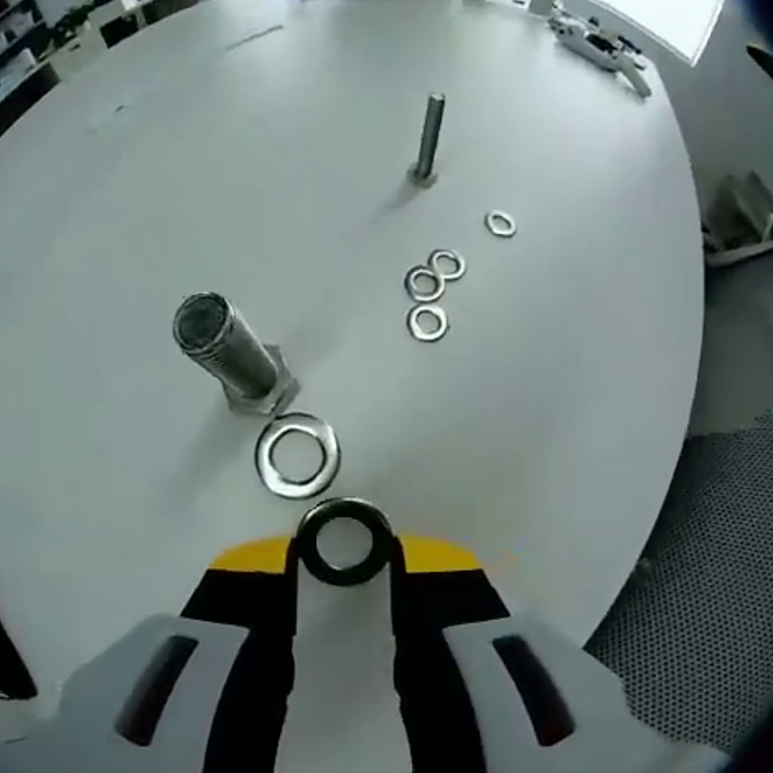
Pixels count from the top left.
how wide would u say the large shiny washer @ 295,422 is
Roughly 1.4 in
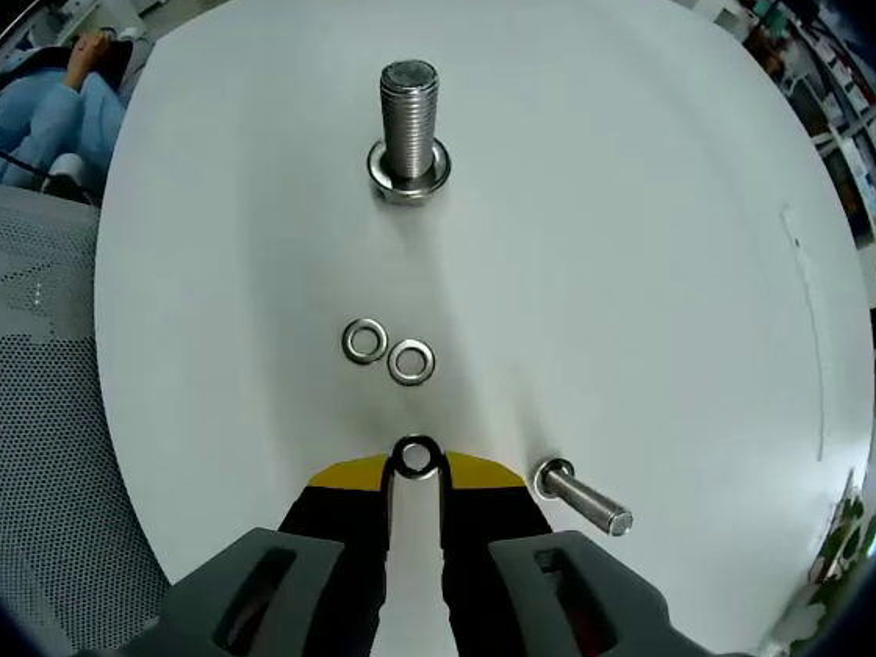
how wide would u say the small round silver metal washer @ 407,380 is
Roughly 0.7 in
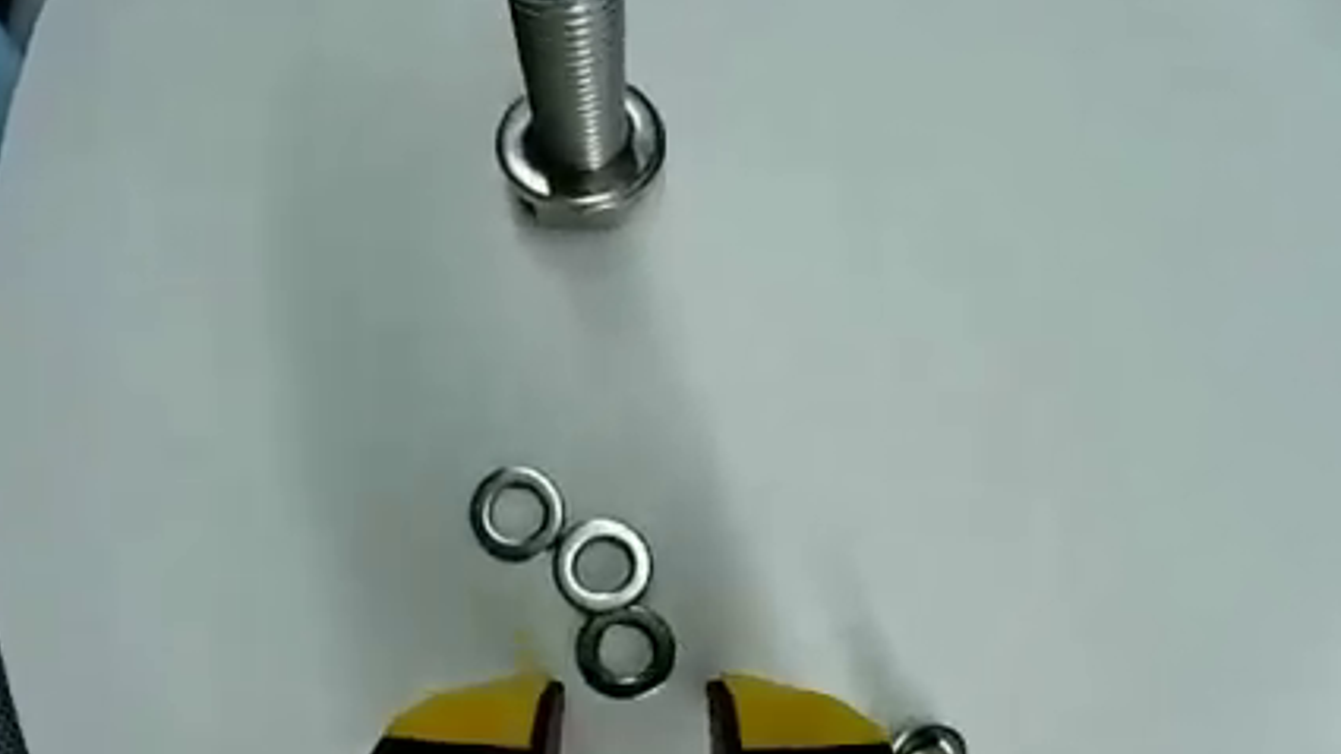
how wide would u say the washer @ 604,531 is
Roughly 0.7 in
